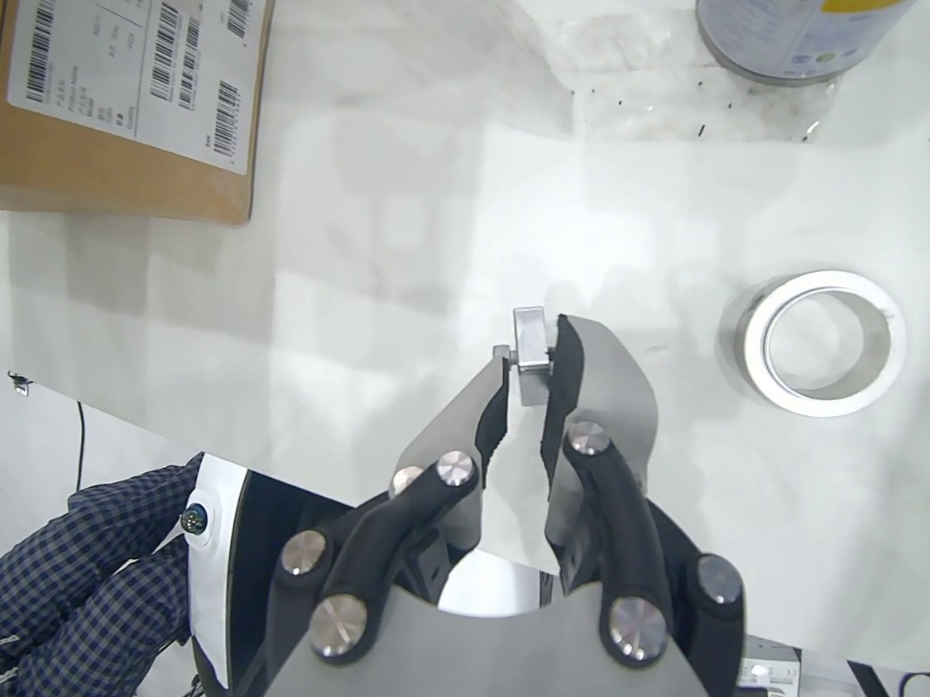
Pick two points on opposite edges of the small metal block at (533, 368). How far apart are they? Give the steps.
Real span ≈ 3.2 cm
Edges: (525, 307), (538, 405)
Span in pixels = √((538 − 525)² + (405 − 307)²) = 99 px
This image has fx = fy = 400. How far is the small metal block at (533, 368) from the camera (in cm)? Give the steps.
Distance = focal length × real span ÷ span in pixels = 400 × 3.2 ÷ 99 = 12.9 cm
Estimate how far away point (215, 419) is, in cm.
23.3
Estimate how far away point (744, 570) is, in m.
0.154
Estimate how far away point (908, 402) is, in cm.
12.9
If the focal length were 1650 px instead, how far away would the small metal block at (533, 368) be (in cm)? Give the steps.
Distance = focal length × real span ÷ span in pixels = 1650 × 3.2 ÷ 99 = 53.3 cm
